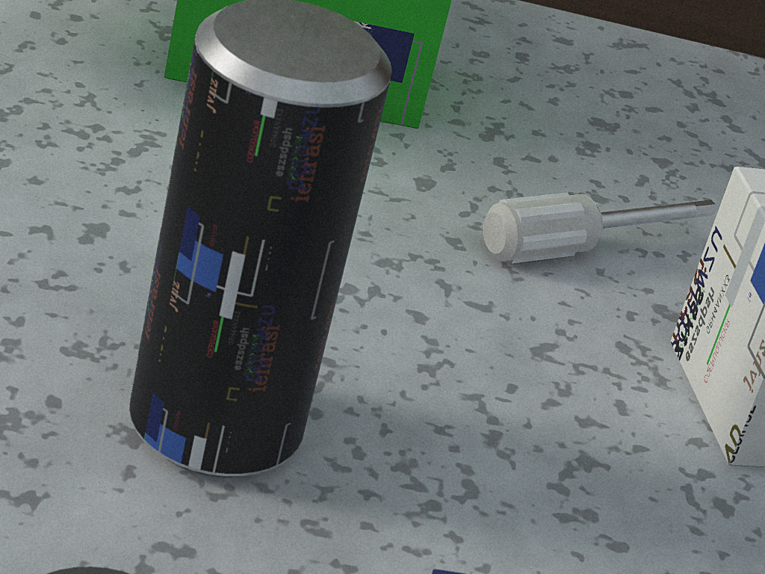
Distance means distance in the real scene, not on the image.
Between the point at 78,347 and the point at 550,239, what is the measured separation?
7.10 inches

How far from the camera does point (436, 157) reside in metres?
0.758

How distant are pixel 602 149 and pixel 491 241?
0.362 feet

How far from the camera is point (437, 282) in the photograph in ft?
2.252

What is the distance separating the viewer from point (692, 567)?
1.931 ft

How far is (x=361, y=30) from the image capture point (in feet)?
1.748

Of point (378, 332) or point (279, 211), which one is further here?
point (378, 332)

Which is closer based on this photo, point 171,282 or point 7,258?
point 171,282

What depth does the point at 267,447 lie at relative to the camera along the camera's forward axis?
570mm

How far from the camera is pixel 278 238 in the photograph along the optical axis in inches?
20.66

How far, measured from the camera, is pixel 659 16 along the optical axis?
1.052m

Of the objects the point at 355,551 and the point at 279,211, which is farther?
the point at 355,551

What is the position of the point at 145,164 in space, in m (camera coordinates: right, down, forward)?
(-0.086, -0.044, 0.709)

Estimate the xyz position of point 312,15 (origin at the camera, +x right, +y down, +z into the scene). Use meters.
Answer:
(-0.019, -0.074, 0.534)

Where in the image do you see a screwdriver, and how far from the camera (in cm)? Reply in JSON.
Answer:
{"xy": [566, 224], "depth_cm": 70.2}

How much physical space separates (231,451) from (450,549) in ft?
0.229

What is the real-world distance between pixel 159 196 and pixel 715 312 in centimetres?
19.8

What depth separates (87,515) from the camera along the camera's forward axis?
55.1 centimetres
